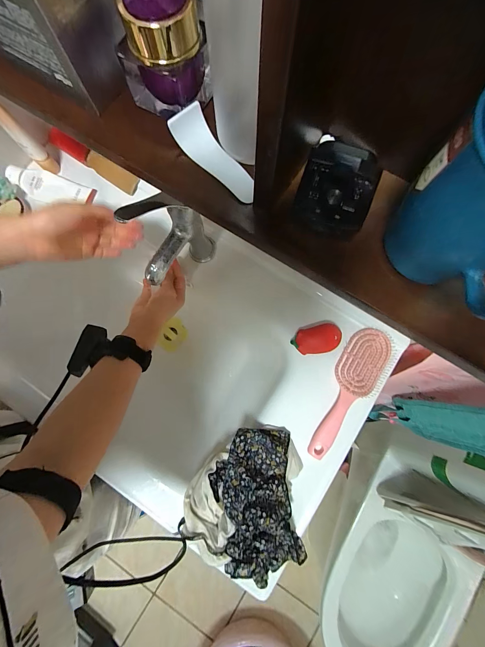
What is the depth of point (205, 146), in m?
0.211
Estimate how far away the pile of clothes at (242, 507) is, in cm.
39.6
